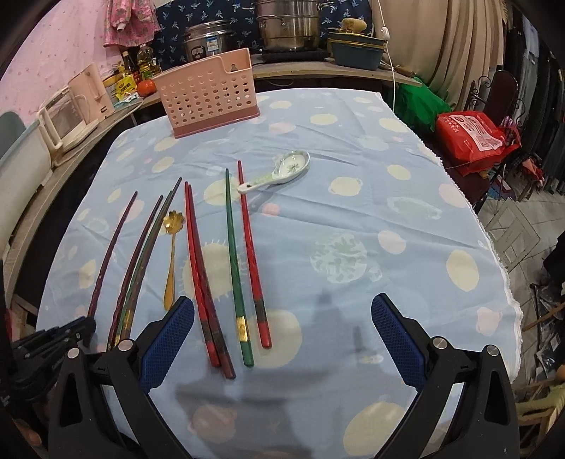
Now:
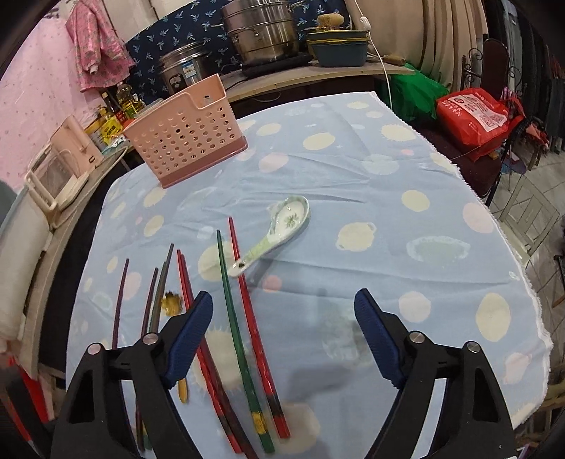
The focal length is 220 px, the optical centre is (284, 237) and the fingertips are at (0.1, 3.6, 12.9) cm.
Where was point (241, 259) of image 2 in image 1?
[248, 182]
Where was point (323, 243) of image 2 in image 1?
[318, 186]
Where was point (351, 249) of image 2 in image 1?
[340, 194]
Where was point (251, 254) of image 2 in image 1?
[257, 181]
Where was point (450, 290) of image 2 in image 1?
[423, 238]
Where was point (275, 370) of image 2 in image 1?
[265, 279]
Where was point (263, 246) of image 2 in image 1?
[268, 178]
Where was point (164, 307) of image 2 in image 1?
[165, 223]
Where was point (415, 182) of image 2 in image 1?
[400, 160]
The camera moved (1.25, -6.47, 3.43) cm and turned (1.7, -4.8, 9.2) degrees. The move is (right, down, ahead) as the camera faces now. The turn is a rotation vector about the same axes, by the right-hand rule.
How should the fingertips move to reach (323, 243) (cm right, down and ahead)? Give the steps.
Same point in image 1: (318, 186)
Lens distortion: small
Corrected for the turn = (318, 186) rotated by (-1.7, 4.8, -9.2) degrees = (329, 186)
Shift in y = 186 - 243 = -57 px
Pixels from centre = 186 - 237 = -51 px
Depth = (focal length · move down - pixels from centre · move ahead) / shift = (220 · (-6.47) - (-51) · 3.43) / (-57) = (-1423.4 - (-174.93)) / (-57) = -1248.47 / (-57) = 21.9 cm
Right of the camera = (x - centre x) · depth / focal length = (323 - 284) · 21.9 / 220 = 3.9 cm
Down from the camera = (y - centre y) · depth / focal length = (243 - 237) · 21.9 / 220 = 0.6 cm
Offset = (right, down, depth) - fingertips = (3.9, 0.6, 21.9) - (0.1, 3.6, 12.9) = (3.8, -3.0, 9.0) cm
Is that point where the fingertips would close? no
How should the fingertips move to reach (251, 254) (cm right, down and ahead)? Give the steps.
Same point in image 1: (257, 181)
Lens distortion: small
Corrected for the turn = (257, 181) rotated by (-1.7, 4.8, -9.2) degrees = (268, 192)
Shift in y = 192 - 254 = -62 px
Pixels from centre = 192 - 237 = -45 px
Depth = (focal length · move down - pixels from centre · move ahead) / shift = (220 · (-6.47) - (-45) · 3.43) / (-62) = (-1423.4 - (-154.35)) / (-62) = -1269.05 / (-62) = 20.5 cm
Right of the camera = (x - centre x) · depth / focal length = (251 - 284) · 20.5 / 220 = -3.1 cm
Down from the camera = (y - centre y) · depth / focal length = (254 - 237) · 20.5 / 220 = 1.6 cm
Offset = (right, down, depth) - fingertips = (-3.1, 1.6, 20.5) - (0.1, 3.6, 12.9) = (-3.2, -2.0, 7.6) cm
Is that point where the fingertips would close? no
